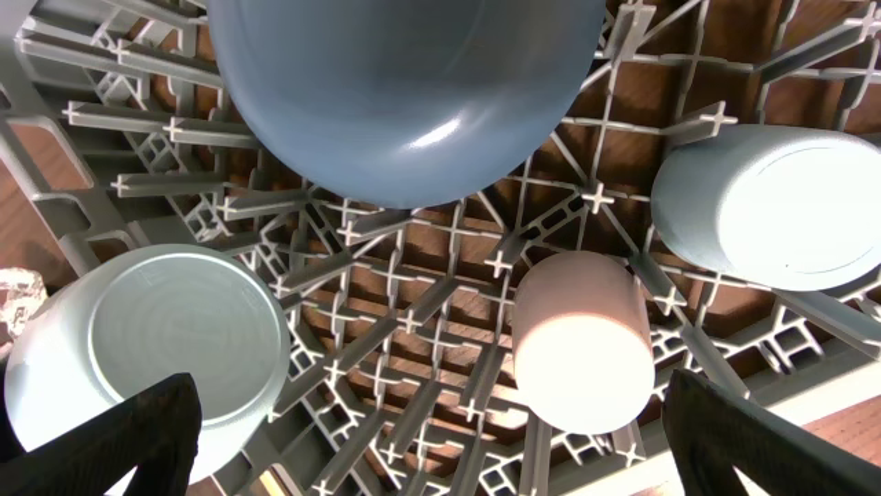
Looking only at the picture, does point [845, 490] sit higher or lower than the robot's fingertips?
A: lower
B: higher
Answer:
A
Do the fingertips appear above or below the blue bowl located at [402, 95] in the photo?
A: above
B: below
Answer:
B
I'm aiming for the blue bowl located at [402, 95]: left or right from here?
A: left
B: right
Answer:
A
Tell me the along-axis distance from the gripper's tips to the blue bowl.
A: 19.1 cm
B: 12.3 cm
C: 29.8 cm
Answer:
B
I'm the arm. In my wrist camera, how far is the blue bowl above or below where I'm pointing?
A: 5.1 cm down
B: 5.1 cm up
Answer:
B
